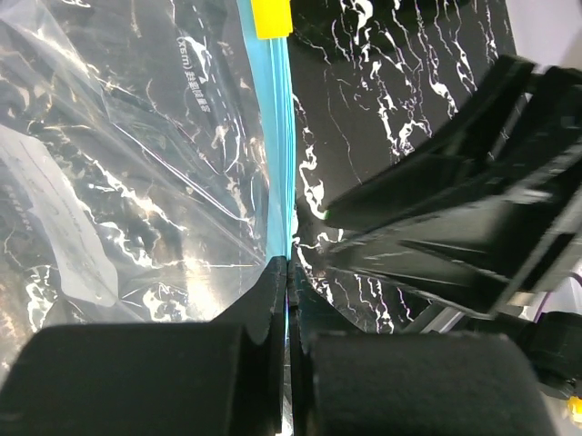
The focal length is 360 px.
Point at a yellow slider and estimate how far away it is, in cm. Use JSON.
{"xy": [271, 14], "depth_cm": 10.2}
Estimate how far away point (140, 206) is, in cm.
26.9
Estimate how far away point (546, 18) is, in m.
0.503
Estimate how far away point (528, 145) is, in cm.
13.2
